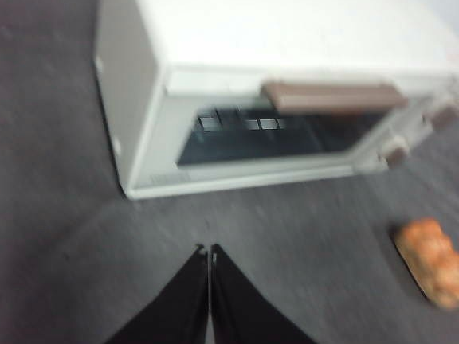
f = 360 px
three-part end effector move to the handle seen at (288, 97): Right 54mm, up 29mm and forward 153mm
